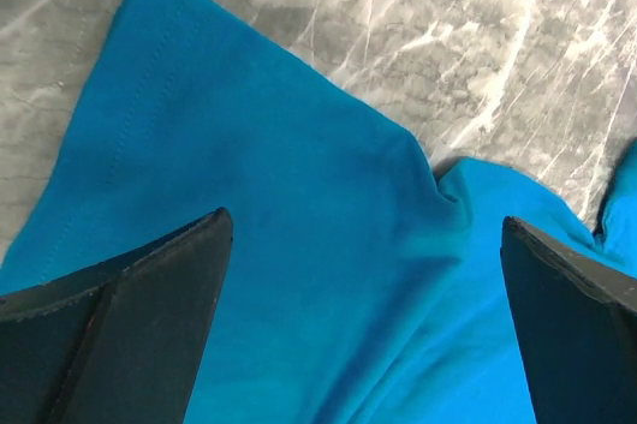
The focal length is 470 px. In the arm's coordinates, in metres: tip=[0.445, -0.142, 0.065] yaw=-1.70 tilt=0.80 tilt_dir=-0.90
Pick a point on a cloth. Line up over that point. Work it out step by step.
Cloth: at (362, 336)
Going straight down, the gripper lands at: (299, 180)
Gap right in the picture ≈ 0.030 m
Gap up in the picture ≈ -0.089 m
Picture right, in the arm's axes = (cos(yaw), sin(yaw)) = (cos(-1.70), sin(-1.70)) = (-0.129, -0.992)
Picture up, in the arm's axes = (-sin(yaw), cos(yaw)) = (0.992, -0.129)
Move = gap right × picture right + gap up × picture up = 0.030 × (-0.129, -0.992) + (-0.089) × (0.992, -0.129) = (-0.092, -0.018) m
Goal = tip + move = (0.445, -0.142) + (-0.092, -0.018) = (0.353, -0.160) m
Distance to move = √((-0.092)² + (-0.018)²) = 0.094 m
Lined up to begin with (within 0.02 m)? 0.094 ≥ 0.02, so no
